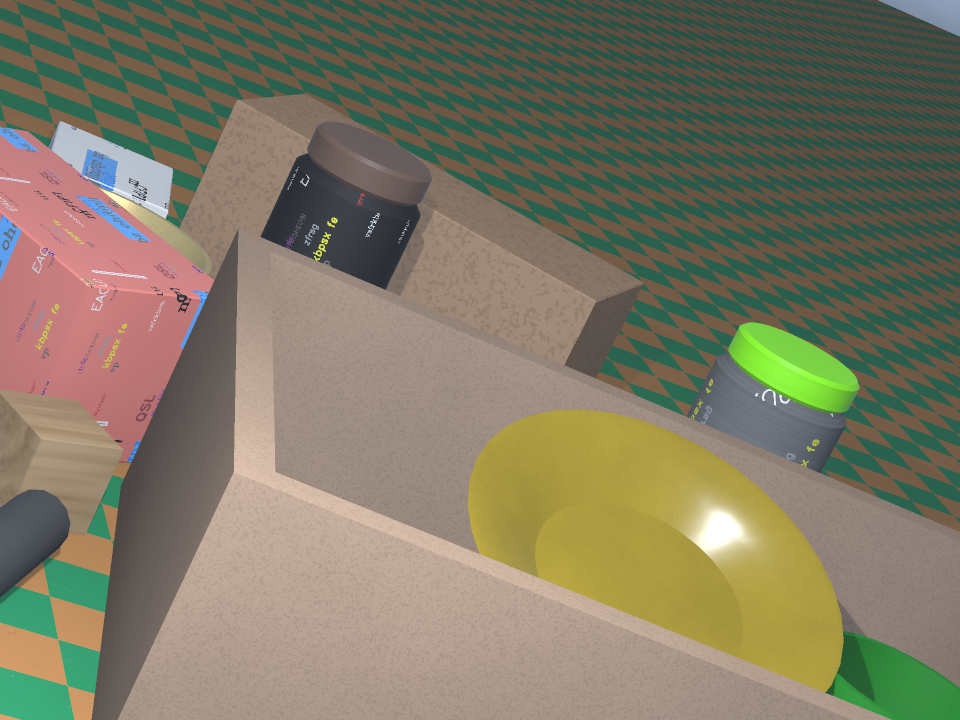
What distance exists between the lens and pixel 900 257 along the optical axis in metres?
2.364

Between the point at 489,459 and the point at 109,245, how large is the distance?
9.24 inches

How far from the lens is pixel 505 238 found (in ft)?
4.387

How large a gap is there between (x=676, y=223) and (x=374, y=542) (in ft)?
4.163

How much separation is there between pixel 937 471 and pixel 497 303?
0.496 metres

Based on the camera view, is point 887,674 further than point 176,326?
No

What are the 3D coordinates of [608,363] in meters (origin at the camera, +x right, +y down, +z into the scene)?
(0.077, 0.002, 1.590)

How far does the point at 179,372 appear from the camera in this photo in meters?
1.041

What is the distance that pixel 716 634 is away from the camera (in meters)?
0.942

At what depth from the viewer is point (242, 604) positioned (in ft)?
2.680

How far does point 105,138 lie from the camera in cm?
154.5

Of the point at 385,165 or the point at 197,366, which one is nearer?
the point at 197,366

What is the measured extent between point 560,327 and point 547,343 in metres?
0.011

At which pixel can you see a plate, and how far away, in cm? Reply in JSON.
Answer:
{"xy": [657, 537], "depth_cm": 96.8}

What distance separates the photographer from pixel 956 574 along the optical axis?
43.59 inches

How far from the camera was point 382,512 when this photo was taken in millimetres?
1077

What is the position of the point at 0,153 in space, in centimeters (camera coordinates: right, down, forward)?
(-20.7, -8.9, 113.9)

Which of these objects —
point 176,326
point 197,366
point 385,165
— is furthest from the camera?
point 385,165
